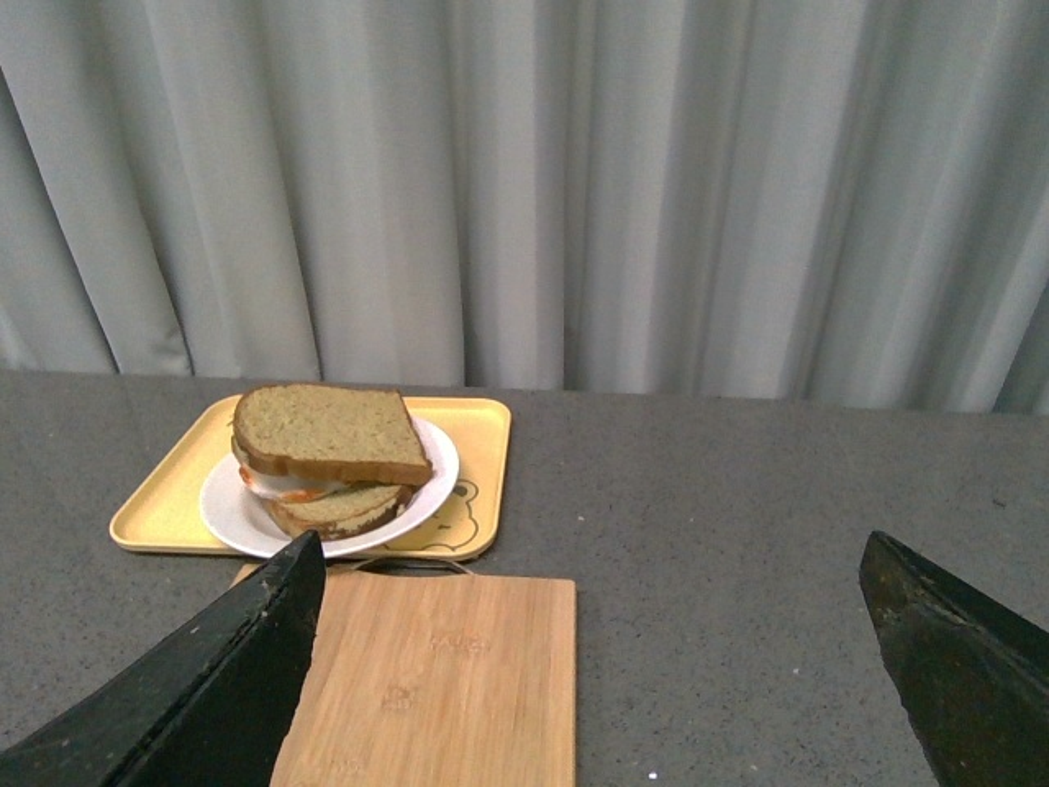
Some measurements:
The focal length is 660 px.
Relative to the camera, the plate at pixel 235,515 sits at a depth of 49.6 centimeters.
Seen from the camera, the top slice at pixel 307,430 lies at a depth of 49.7 centimeters.
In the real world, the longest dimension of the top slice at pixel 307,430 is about 13.9 centimeters.
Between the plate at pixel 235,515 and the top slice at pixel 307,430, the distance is 8.5 centimeters.
